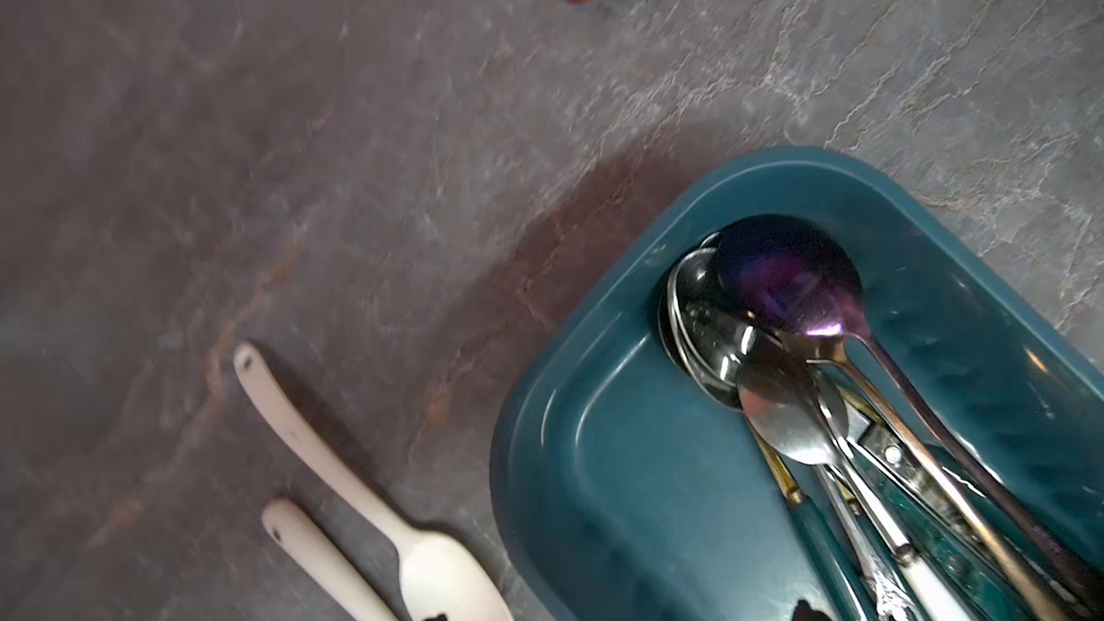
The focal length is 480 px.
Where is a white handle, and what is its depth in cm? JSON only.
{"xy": [264, 391], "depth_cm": 21.8}
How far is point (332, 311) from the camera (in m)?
0.229
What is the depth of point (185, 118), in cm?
23.7
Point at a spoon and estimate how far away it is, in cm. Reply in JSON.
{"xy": [447, 585], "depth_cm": 21.0}
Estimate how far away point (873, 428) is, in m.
0.191
